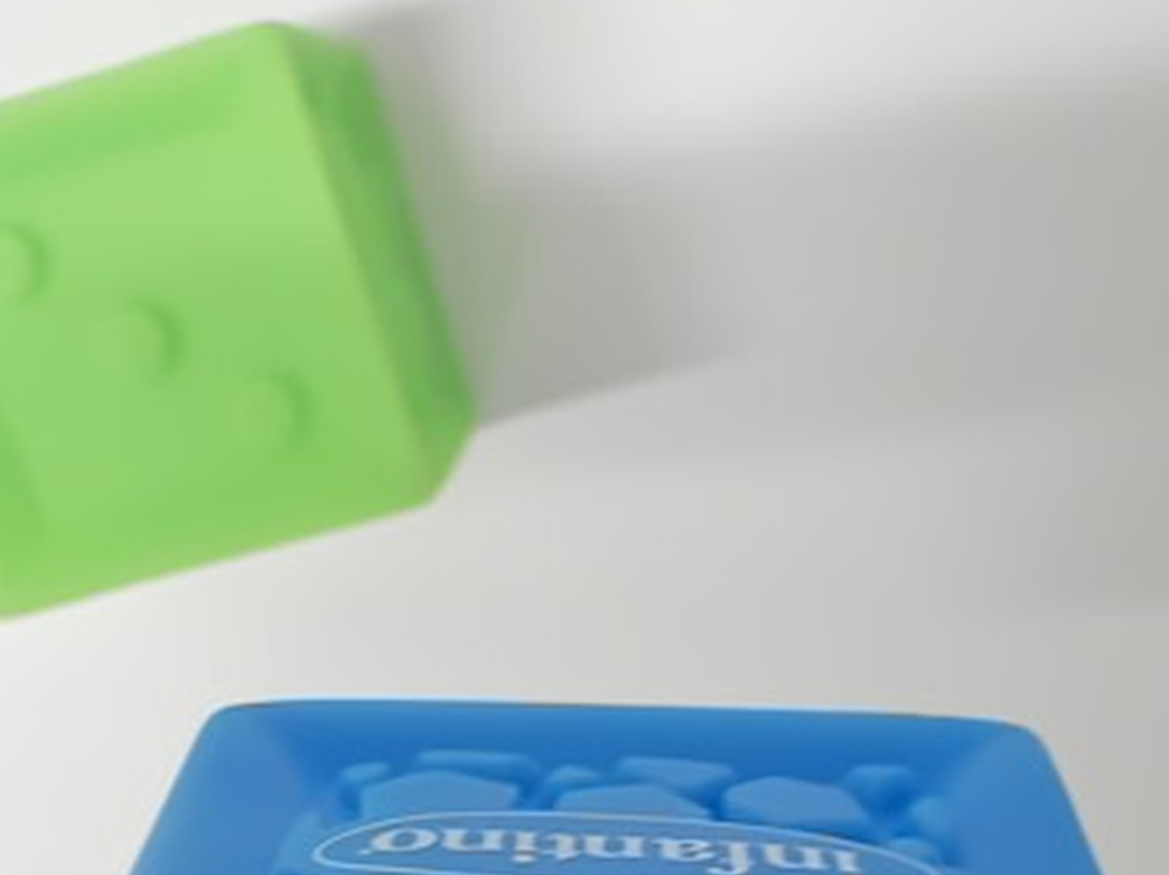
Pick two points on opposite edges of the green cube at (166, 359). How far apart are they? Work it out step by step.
Actual size ~ 5.4 cm
Edge pixels: (82, 79), (226, 558)
Size in the image = sqrt((226 - 82)**2 + (558 - 79)**2) = 500 px
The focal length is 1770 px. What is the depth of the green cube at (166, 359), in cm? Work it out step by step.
Depth = focal length * actual size / size in the image = 1770 * 5.4 / 500 = 19.1 cm
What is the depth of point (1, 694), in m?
0.27
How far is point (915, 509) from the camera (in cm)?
25.8
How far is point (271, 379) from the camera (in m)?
0.20
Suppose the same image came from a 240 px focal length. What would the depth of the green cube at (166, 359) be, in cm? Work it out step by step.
Depth = focal length * actual size / size in the image = 240 * 5.4 / 500 = 2.6 cm
